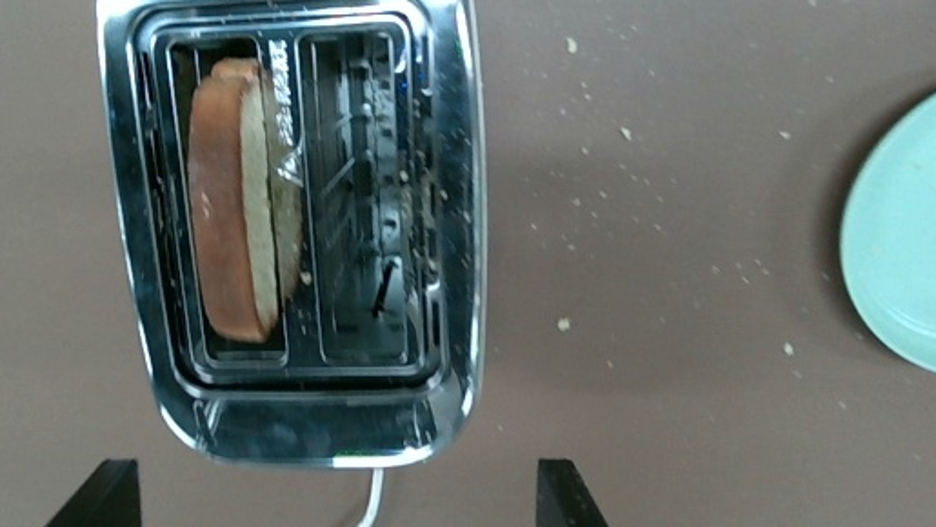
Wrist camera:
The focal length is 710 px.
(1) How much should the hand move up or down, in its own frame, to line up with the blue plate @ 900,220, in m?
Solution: It's 0.032 m up in the gripper's frame.
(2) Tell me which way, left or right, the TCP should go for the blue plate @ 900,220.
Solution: right
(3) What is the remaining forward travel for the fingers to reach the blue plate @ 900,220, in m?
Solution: Around 0.279 m forward.
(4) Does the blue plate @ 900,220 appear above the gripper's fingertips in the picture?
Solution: Yes.
